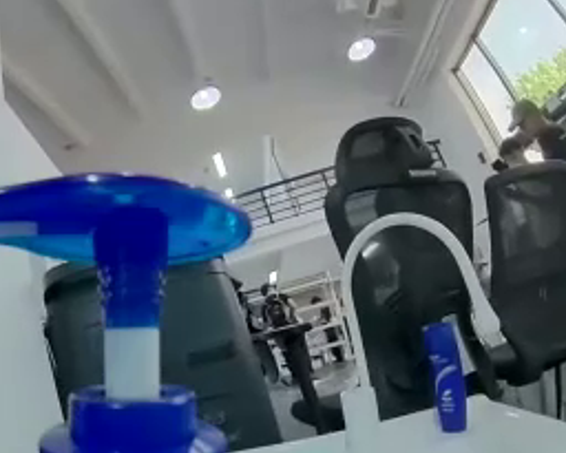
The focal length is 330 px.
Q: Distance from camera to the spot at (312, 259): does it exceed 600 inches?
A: no
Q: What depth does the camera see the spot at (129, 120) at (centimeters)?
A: 606.3 centimeters
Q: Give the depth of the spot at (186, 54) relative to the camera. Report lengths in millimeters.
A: 5504 millimeters
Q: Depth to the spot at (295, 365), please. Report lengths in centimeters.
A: 99.9 centimeters
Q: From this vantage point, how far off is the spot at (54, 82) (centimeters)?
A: 491.0 centimeters
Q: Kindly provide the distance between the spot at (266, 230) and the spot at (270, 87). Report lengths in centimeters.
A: 264.1 centimeters
